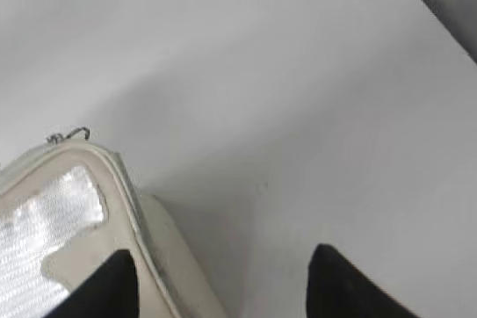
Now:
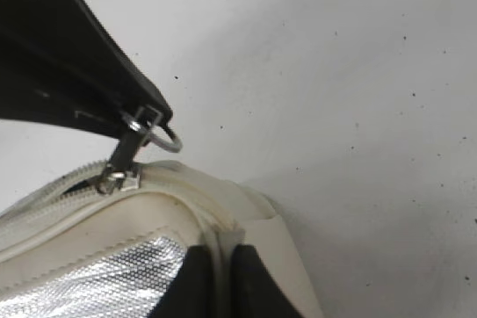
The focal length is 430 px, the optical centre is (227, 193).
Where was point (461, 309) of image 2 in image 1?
[269, 227]
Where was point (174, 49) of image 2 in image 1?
[92, 120]
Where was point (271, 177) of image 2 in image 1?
[158, 179]
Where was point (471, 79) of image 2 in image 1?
[250, 113]
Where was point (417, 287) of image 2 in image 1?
[246, 221]
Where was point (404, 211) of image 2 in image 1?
[232, 183]
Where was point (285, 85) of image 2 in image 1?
[159, 129]
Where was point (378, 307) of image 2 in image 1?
[228, 238]
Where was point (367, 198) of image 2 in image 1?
[212, 180]
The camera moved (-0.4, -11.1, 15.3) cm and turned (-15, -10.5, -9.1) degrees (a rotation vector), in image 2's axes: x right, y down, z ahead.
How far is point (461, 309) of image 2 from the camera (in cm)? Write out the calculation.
In image 1: (269, 227)
Lens distortion: small
Corrected for the turn = (269, 227) rotated by (15, 10.5, 9.1) degrees = (355, 126)
Shift in y = 126 - 309 = -183 px
Pixels from centre = 126 - 193 = -67 px
Depth = (focal length · move down - pixels from centre · move ahead) / shift = (430 · (-11.1) - (-67) · 15.3) / (-183) = (-4773 - (-1025.1)) / (-183) = -3747.9 / (-183) = 20.5 cm
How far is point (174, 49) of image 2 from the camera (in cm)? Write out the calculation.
In image 1: (92, 120)
Lens distortion: small
Corrected for the turn = (92, 120) rotated by (15, 10.5, 9.1) degrees = (190, -14)
Shift in y = -14 - 49 = -63 px
Pixels from centre = -14 - 193 = -207 px
Depth = (focal length · move down - pixels from centre · move ahead) / shift = (430 · (-11.1) - (-207) · 15.3) / (-63) = (-4773 - (-3167.1)) / (-63) = -1605.9 / (-63) = 25.5 cm
